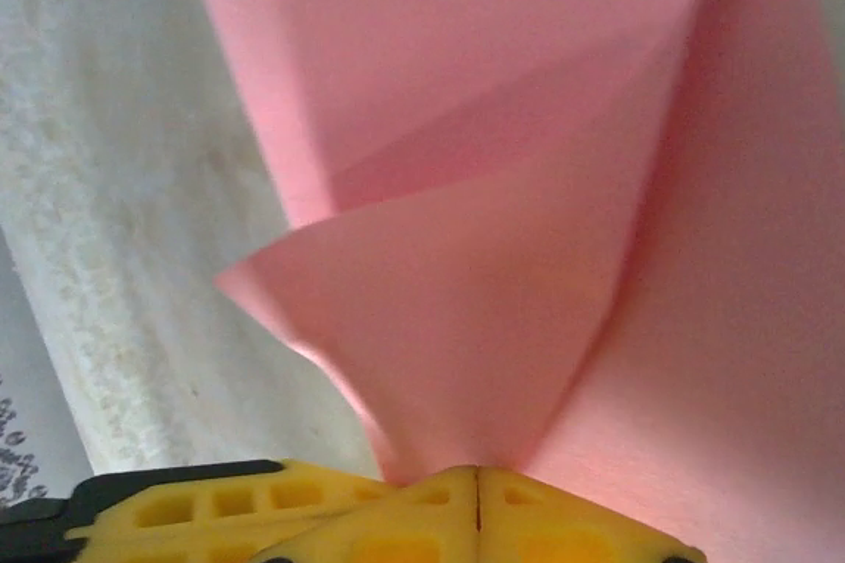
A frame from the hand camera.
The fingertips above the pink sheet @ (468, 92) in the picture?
No.
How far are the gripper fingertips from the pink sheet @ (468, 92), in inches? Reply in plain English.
Right now, the pink sheet @ (468, 92) is 2.5 in from the gripper tips.
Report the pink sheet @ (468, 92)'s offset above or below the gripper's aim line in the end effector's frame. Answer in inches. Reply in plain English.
The up/down offset of the pink sheet @ (468, 92) from the tool axis, in the gripper's own frame, is 2.4 in up.
